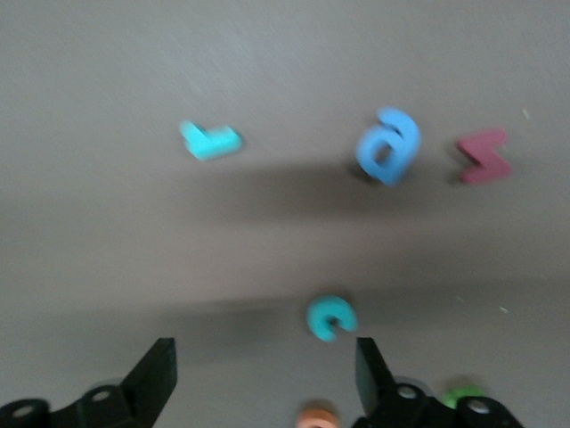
Q: Looking at this photo, what's the depth of the blue round letter at [389, 144]? Reply in plain English.
A: Close to 16.9 centimetres.
Q: How far is the dark red letter at [484, 156] from where the picture was taken? Reply in plain English.
A: It's roughly 16.7 centimetres from the lens.
Q: Please compute the straight-line distance between the blue round letter at [389, 144] and the surface at [350, 242]. Reply in plain English.
A: Around 5.6 centimetres, point to point.
